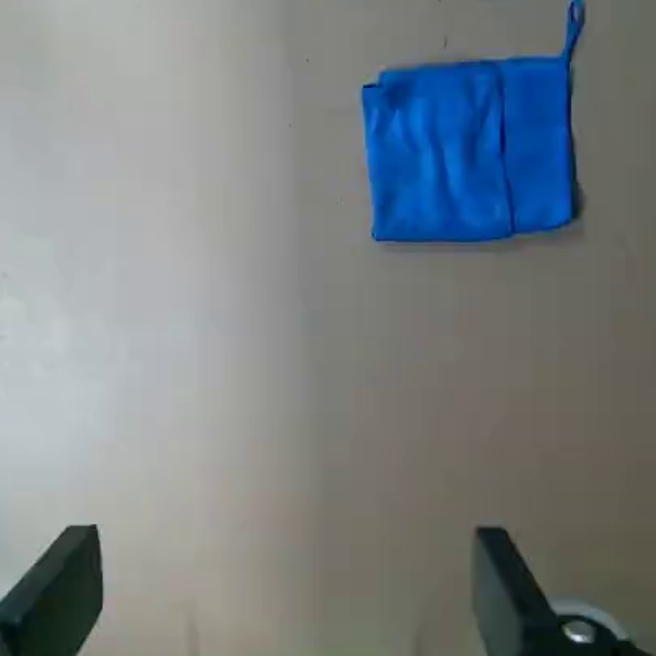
Say whether I should move up or down, in my camera's view, to point at the dishcloth at x=472, y=148. Reply in plain English. -> In the camera picture, the jaws need to travel toward the dishcloth at x=472, y=148 by going up.
How far is the dishcloth at x=472, y=148 laterally from where the fingertips are? Roughly is fine. Reply in plain English. -> The lateral move that lines the hand up with the dishcloth at x=472, y=148 is 13 centimetres to the right.
The dishcloth at x=472, y=148 — depth? Roughly is fine. Reply in plain English. -> The dishcloth at x=472, y=148 has a depth from the camera of 53 centimetres.
